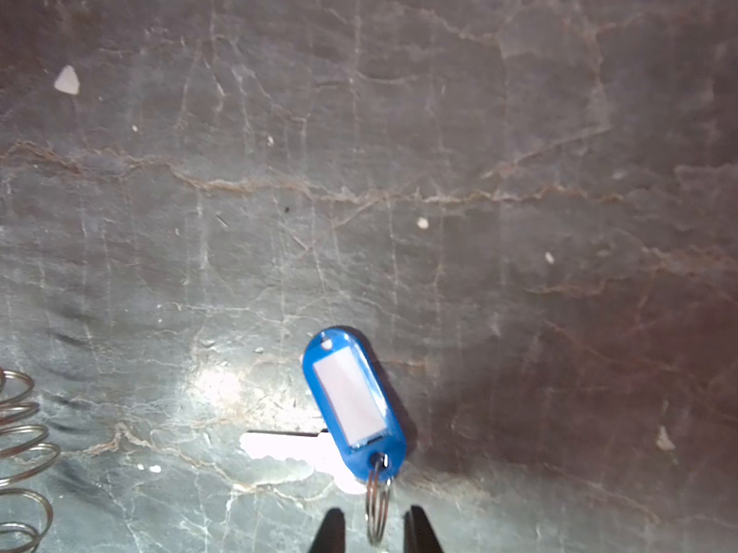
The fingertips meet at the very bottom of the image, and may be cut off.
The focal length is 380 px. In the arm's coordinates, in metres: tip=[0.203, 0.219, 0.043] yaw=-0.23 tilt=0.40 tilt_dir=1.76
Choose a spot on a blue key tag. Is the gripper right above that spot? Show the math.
Blue key tag: pixel (353, 388)
Where the gripper would land: (386, 474)
Gap right in the image ≈ -0.011 m
Gap up in the image ≈ 0.026 m
Image right, in the arm's axes = (cos(yaw), sin(yaw)) = (cos(-0.23), sin(-0.23)) = (0.974, -0.228)
Image up, in the arm's axes = (-sin(yaw), cos(yaw)) = (0.228, 0.974)
Move = gap right × image right + gap up × image up = -0.011 × (0.974, -0.228) + 0.026 × (0.228, 0.974) = (-0.005, 0.028) m
Goal = tip + move = (0.203, 0.219) + (-0.005, 0.028) = (0.198, 0.247) m
Distance to move = √((-0.005)² + 0.028²) = 0.028 m
Lined up (within 0.02 m)? 0.028 ≥ 0.02, so no
